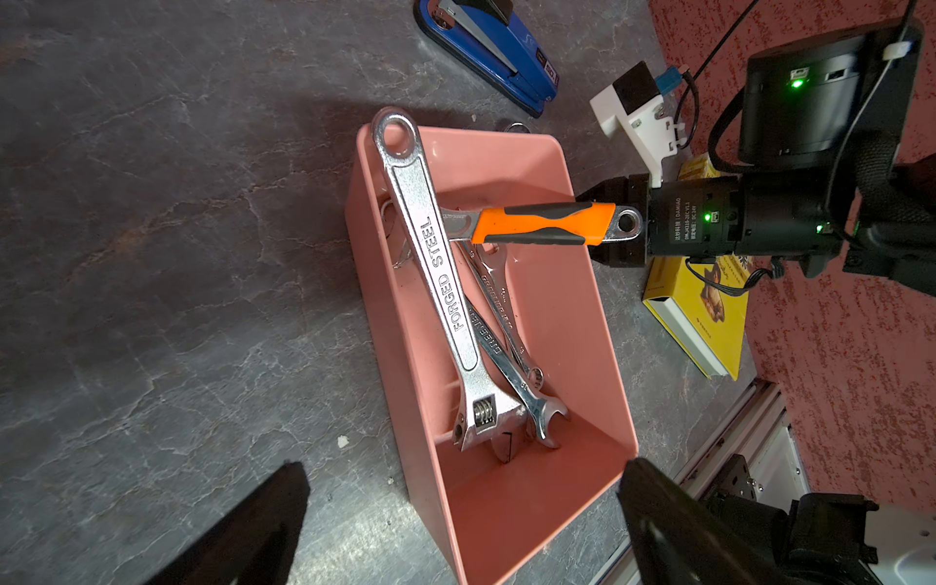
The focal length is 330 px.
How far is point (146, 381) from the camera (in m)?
0.174
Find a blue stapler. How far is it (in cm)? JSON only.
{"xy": [479, 29], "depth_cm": 30.3}
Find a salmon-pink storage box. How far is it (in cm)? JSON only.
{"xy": [492, 508], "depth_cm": 21.9}
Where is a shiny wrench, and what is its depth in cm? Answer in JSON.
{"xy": [492, 413], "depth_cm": 24.9}
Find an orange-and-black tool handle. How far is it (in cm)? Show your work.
Pixel: (573, 224)
Edges: (477, 223), (609, 223)
Span in pixels = 609 − 477 = 132 px
Actual span ≈ 9.3 cm
Distance = focal length × actual span ÷ span in pixels = 330 × 9.3 ÷ 132 = 23.3 cm
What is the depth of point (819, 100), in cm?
18.1
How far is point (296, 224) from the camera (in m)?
0.224
